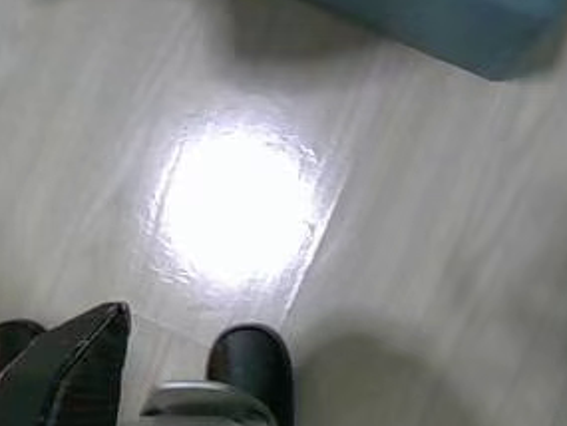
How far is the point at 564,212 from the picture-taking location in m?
0.657

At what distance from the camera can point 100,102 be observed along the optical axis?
2.248 feet

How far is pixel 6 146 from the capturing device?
69.4 centimetres

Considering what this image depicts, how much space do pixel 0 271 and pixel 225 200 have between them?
0.200 metres

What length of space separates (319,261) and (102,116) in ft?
0.707

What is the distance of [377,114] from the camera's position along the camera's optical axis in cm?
66.4

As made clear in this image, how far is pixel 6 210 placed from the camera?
2.276 feet

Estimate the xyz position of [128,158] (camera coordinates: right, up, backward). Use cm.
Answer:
(-13.0, 4.4, -68.2)

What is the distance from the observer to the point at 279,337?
669 mm

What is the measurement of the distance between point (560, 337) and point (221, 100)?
334 mm

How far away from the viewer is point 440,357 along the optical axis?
66.3cm

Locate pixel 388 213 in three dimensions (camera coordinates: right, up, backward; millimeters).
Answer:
(83, -2, -664)

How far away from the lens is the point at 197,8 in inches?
26.72

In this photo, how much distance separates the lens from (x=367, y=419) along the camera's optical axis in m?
0.665

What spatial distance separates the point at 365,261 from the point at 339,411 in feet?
0.405

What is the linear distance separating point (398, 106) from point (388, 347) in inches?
7.65

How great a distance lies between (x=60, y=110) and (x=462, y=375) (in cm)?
39.5

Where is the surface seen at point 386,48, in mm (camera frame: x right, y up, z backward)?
(81, 130, -661)
